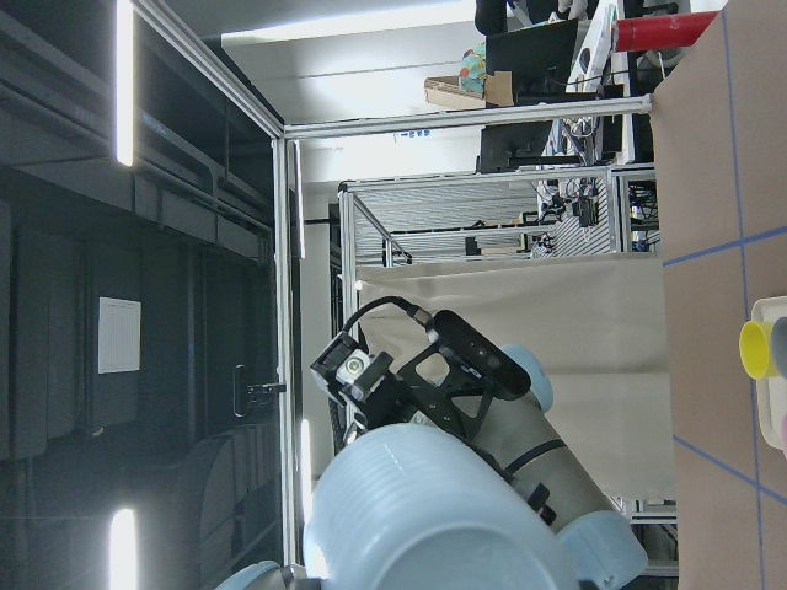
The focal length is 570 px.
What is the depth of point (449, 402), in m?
0.344
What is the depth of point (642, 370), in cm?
186.3
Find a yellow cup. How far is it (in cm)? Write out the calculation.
Pixel: (755, 332)
Endpoints: (753, 321), (761, 377)
Size in pixels = √((761 - 753)² + (377 - 321)²) = 57 px
Actual size ≈ 7.3 cm
Distance from the camera = focal length × actual size / size in pixels = 570 × 7.3 / 57 = 73.0 cm
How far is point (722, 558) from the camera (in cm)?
106.4
